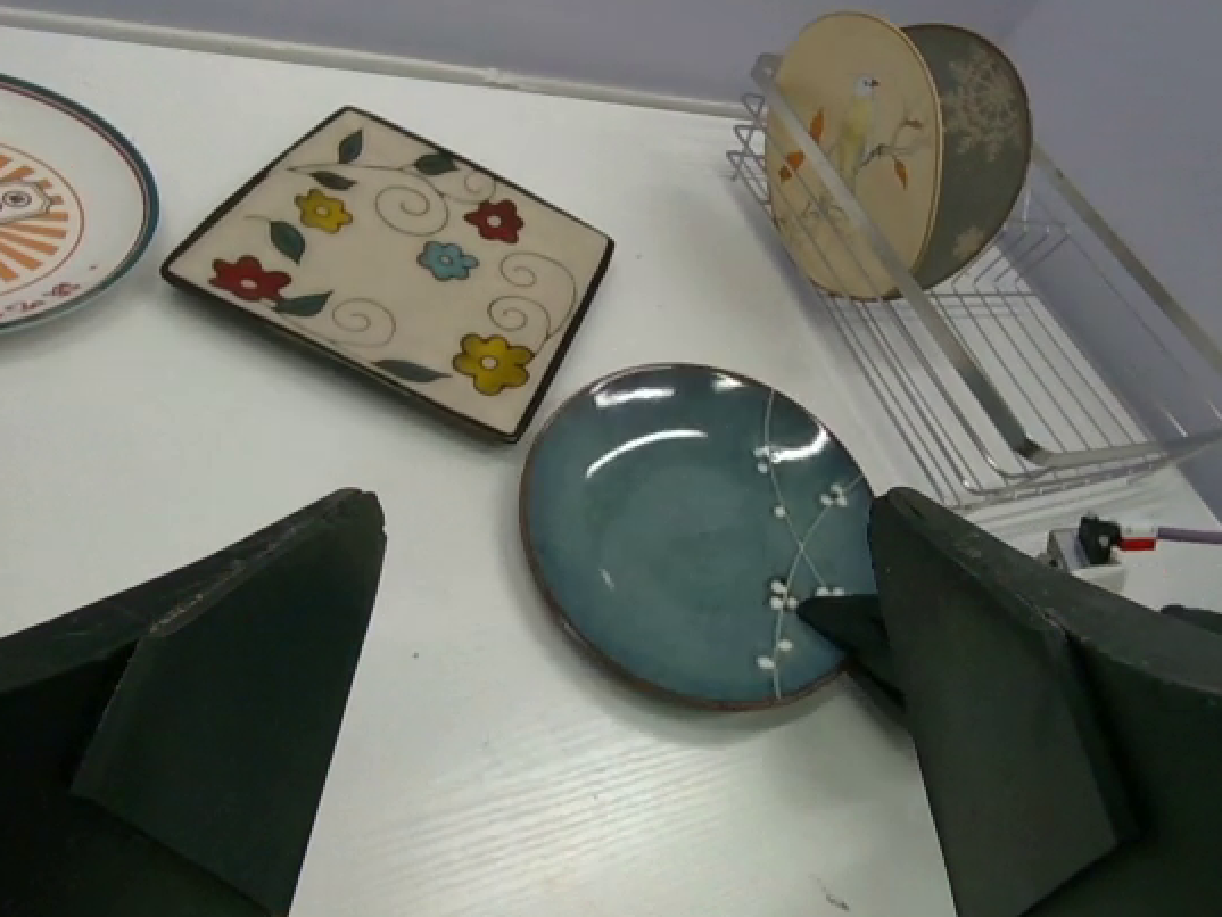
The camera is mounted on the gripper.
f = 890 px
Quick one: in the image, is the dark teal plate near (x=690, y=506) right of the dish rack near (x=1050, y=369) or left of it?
Left.
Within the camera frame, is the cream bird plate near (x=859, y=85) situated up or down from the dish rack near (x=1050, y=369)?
Up.
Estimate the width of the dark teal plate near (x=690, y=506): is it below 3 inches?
No.
